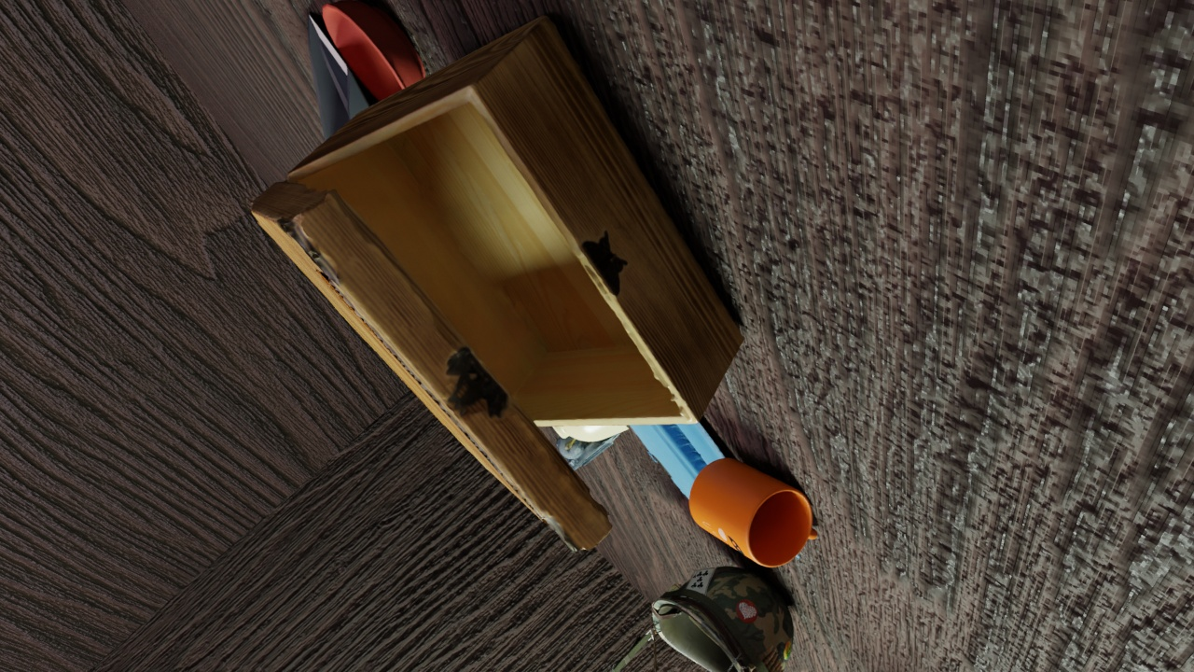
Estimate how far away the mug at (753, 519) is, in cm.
83.9
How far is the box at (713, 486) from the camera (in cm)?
97.1
